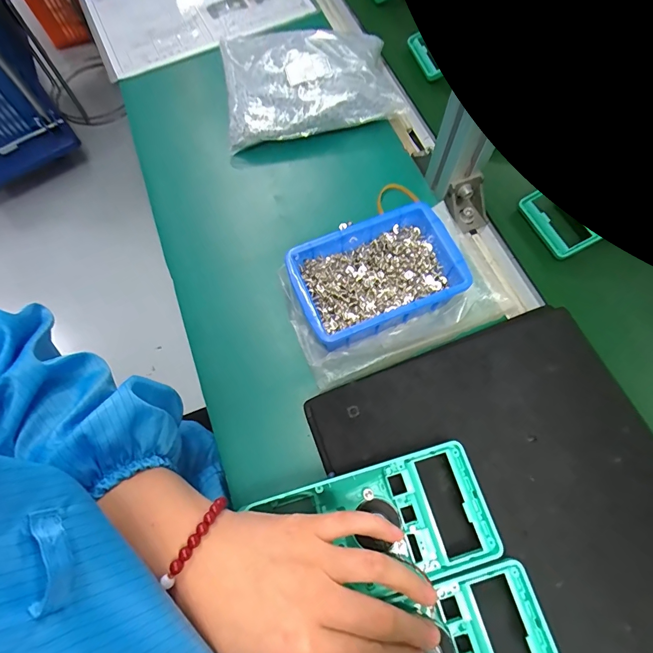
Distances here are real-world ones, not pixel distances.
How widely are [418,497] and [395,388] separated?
86mm

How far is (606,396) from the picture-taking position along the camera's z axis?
0.313 metres

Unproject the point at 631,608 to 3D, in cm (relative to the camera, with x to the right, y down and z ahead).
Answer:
(21.3, 19.7, 26.5)

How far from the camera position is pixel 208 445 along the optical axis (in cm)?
39.9

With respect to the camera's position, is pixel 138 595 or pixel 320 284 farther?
pixel 320 284

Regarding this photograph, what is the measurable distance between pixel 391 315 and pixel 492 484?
0.152m

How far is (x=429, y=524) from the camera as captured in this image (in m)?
0.271

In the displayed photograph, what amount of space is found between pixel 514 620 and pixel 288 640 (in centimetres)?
15.1

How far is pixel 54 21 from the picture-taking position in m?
1.616

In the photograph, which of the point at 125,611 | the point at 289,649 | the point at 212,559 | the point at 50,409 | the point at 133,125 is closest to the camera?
the point at 125,611

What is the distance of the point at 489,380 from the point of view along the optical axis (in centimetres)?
32.4

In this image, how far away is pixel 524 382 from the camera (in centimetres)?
32.3

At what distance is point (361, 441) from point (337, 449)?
2.0 centimetres

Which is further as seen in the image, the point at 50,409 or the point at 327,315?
the point at 327,315

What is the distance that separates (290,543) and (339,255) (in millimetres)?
245

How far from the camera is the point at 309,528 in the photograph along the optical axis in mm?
249

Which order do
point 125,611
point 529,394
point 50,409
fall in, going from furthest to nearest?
point 529,394 > point 50,409 > point 125,611

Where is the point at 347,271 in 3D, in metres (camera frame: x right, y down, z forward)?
(0.020, -0.053, 0.364)

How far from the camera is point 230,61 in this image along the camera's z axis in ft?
1.612

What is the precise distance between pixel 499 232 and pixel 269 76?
0.322 m

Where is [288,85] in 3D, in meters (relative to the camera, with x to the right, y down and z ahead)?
(-0.044, -0.280, 0.441)

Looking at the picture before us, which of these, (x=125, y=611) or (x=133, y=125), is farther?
(x=133, y=125)

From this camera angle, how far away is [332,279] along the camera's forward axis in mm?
356
